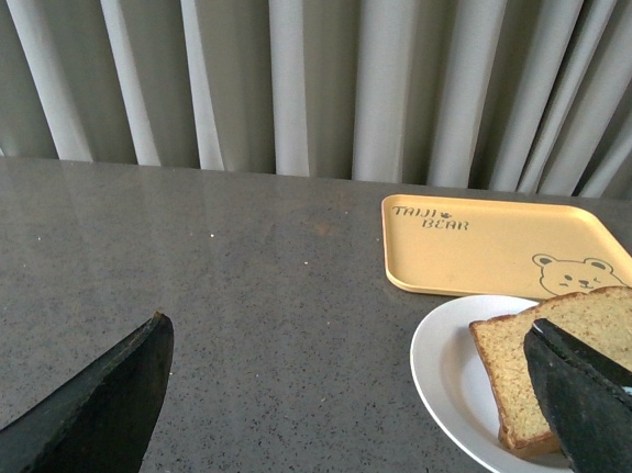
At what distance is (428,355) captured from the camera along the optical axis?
38.2 cm

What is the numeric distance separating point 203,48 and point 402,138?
1.058 feet

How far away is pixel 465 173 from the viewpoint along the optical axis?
2.324 ft

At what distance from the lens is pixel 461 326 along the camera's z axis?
41.9 cm

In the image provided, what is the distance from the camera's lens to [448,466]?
0.321 meters

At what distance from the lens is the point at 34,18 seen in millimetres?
626

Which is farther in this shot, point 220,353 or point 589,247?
point 589,247

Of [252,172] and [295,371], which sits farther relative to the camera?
[252,172]

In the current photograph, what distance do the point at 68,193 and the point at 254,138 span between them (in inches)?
12.25

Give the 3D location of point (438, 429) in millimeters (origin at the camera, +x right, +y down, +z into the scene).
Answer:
(97, 154, 349)

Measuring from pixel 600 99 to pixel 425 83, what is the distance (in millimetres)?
238

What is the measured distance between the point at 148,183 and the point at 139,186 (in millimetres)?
17

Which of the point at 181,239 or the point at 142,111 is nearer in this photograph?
the point at 181,239

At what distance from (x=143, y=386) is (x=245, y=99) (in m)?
0.658

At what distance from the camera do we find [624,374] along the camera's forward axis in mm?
80

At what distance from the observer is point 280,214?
25.36 inches

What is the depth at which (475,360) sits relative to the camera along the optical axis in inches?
16.10

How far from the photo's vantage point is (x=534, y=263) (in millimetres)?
544

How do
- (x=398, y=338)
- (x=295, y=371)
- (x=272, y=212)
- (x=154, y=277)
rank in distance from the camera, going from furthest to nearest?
(x=272, y=212), (x=154, y=277), (x=398, y=338), (x=295, y=371)

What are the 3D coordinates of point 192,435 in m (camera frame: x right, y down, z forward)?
(-0.095, 0.153, 0.334)

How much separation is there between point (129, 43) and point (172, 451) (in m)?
0.552

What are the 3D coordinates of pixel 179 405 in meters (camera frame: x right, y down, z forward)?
(-0.112, 0.139, 0.357)

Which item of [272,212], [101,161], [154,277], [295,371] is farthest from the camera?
[101,161]
